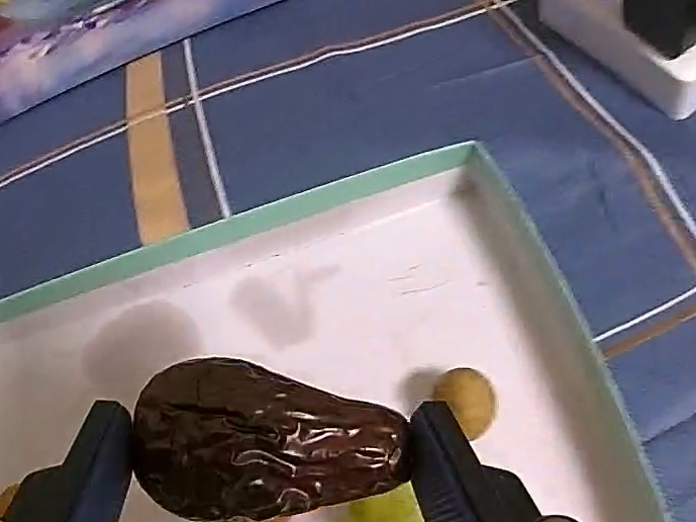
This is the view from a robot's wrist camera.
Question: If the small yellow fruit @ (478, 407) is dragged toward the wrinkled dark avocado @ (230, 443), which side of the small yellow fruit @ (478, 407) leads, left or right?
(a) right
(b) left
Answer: (b) left

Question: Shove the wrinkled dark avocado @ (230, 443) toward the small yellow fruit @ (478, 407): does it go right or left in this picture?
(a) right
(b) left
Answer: (a) right

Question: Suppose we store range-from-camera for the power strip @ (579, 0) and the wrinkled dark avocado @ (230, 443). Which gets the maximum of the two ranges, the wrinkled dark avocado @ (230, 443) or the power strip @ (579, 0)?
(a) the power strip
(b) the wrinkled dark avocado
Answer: (a) the power strip

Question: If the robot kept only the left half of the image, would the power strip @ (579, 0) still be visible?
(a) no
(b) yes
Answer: (a) no

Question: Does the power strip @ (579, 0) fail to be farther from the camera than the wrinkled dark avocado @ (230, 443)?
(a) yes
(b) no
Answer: (b) no

